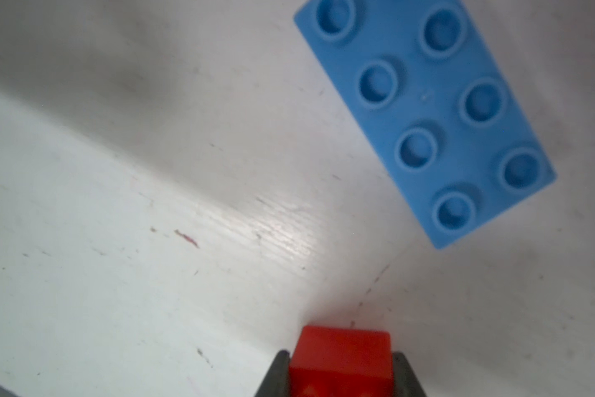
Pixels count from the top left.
Aiming the tool tip at the light blue brick located at (425, 98) without moving forward requires 2.0 cm to the right and 8.0 cm up.
The distance separating the red brick located at (341, 392) from the fingertips is 1.3 cm.
